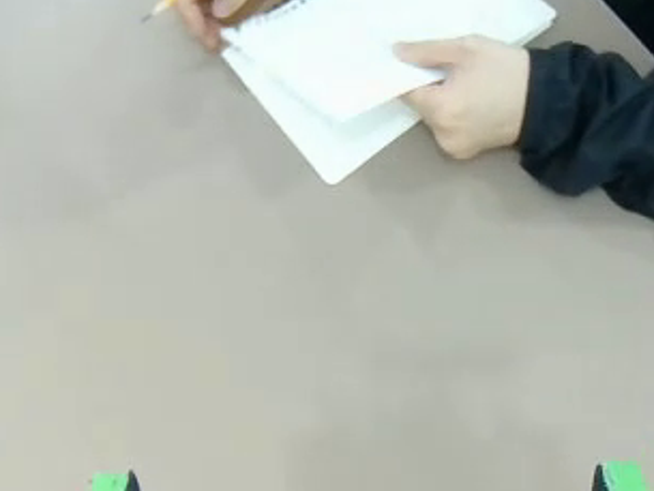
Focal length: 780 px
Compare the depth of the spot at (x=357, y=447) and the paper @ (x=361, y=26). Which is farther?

The farther one is the paper @ (x=361, y=26).

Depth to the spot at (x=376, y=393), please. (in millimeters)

Depth: 503 mm.

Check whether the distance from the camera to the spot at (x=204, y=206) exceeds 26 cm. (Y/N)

Y.

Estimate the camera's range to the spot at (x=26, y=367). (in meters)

Its depth is about 0.547 m.

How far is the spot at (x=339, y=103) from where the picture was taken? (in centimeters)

About 54.5 cm from the camera.

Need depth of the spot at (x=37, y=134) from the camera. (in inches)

Around 23.5 in.

